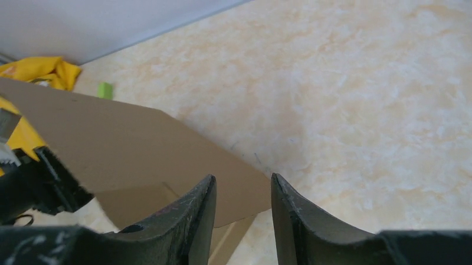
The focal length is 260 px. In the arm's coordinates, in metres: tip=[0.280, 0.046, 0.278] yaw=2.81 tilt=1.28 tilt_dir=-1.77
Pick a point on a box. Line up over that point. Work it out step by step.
Box: at (138, 158)
Going straight down, the gripper lands at: (317, 218)
Offset right in the picture ≈ -0.148 m
Offset up in the picture ≈ 0.047 m
Picture right, in the arm's axes = (cos(yaw), sin(yaw)) = (cos(2.81), sin(2.81)) = (-0.946, 0.326)
Picture up, in the arm's axes = (-sin(yaw), cos(yaw)) = (-0.326, -0.946)
Move = offset right × picture right + offset up × picture up = -0.148 × (-0.946, 0.326) + 0.047 × (-0.326, -0.946) = (0.125, -0.093) m
New position = tip + move = (0.280, 0.046) + (0.125, -0.093) = (0.405, -0.047) m
Distance to move = √(0.125² + (-0.093)²) = 0.156 m
Lined up before moving (within 0.02 m)? 0.156 ≥ 0.02, so no
